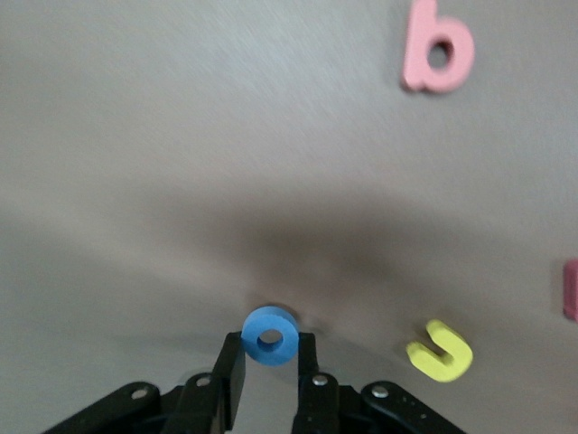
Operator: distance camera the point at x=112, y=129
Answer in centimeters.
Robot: 15.0cm.
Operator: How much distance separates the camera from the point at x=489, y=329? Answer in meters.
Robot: 0.162m.
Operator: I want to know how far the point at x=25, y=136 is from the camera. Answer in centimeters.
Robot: 15.3cm.
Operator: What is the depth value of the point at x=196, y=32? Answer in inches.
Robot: 5.5in.
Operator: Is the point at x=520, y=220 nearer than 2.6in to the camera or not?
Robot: No.
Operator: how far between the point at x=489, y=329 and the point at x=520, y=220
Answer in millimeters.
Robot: 53mm.
